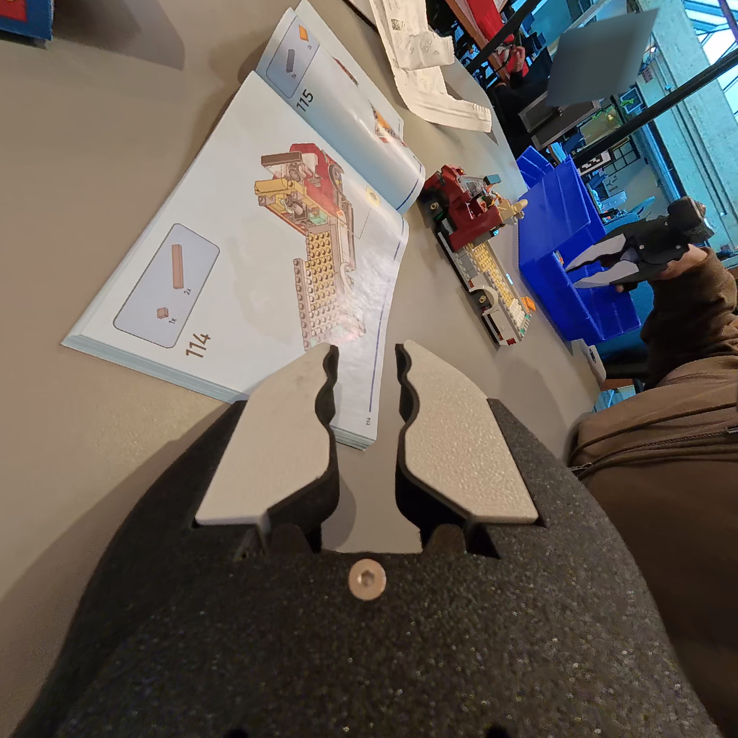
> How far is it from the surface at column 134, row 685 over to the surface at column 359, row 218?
~21.4 cm
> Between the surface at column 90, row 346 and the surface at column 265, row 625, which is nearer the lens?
The surface at column 265, row 625
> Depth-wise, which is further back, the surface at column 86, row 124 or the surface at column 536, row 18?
The surface at column 536, row 18
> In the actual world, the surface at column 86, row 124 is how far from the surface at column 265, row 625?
~17.8 cm
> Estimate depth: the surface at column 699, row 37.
~409.2 cm
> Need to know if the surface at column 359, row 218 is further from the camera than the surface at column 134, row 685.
Yes
